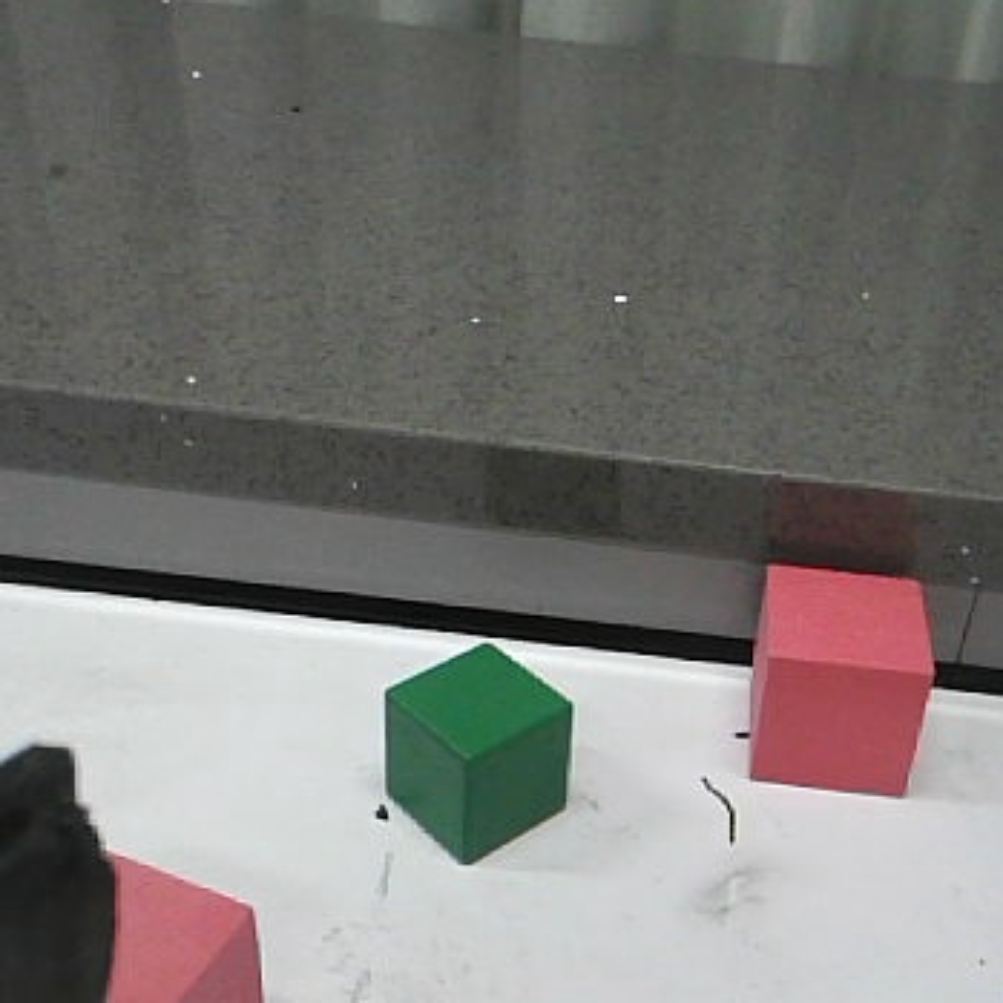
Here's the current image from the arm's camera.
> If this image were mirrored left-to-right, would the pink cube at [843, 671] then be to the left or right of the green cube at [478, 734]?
left
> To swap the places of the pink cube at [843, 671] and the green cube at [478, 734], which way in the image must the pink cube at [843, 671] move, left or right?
left
